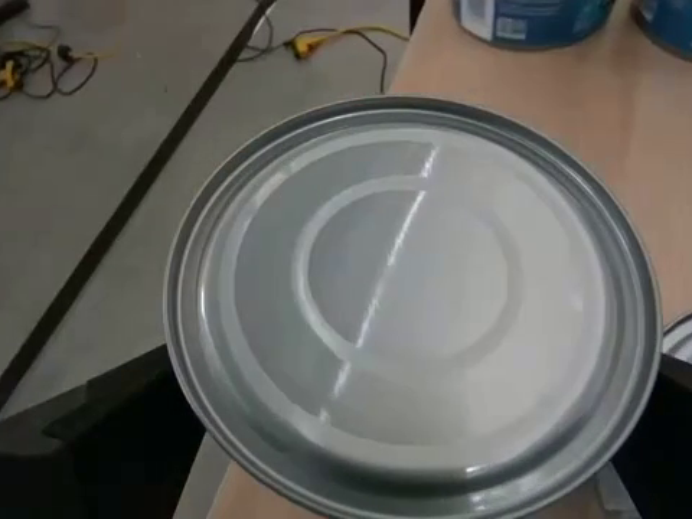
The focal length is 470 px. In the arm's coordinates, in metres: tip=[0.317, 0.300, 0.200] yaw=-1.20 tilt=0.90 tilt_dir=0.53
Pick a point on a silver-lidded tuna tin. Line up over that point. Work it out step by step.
Silver-lidded tuna tin: pixel (414, 323)
Where the gripper would land: (398, 346)
Gap right in the picture ≈ 0.006 m
Gap up in the picture ≈ -0.008 m (measured in the arm's xy plane; from this camera angle, the point appears above the landing spot)
Picture right, in the arm's axes = (cos(yaw), sin(yaw)) = (cos(-1.20), sin(-1.20)) = (0.362, -0.932)
Picture up, in the arm's axes = (-sin(yaw), cos(yaw)) = (0.932, 0.362)
Move = gap right * picture right + gap up * picture up = 0.006 * (0.362, -0.932) + (-0.008) * (0.932, 0.362) = (-0.005, -0.008) m
Target = tip + move = (0.317, 0.300) + (-0.005, -0.008) = (0.312, 0.292) m
Distance to move = sqrt((-0.005)^2 + (-0.008)^2) = 0.009 m
Lined up before moving (within 0.02 m)? 0.009 < 0.02, so yes
